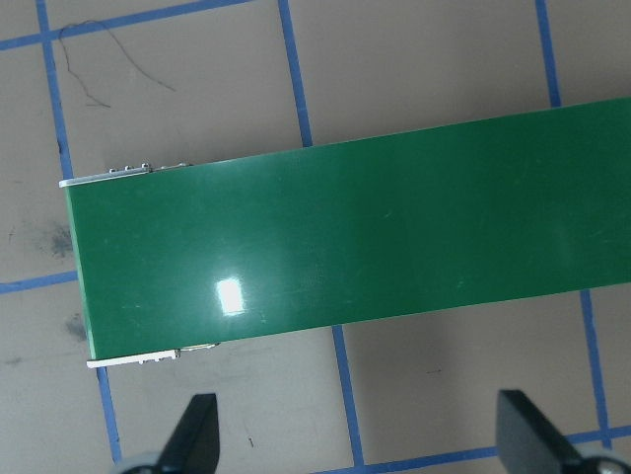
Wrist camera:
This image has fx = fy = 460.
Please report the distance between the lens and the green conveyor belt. Roughly 38.6 centimeters from the viewpoint.
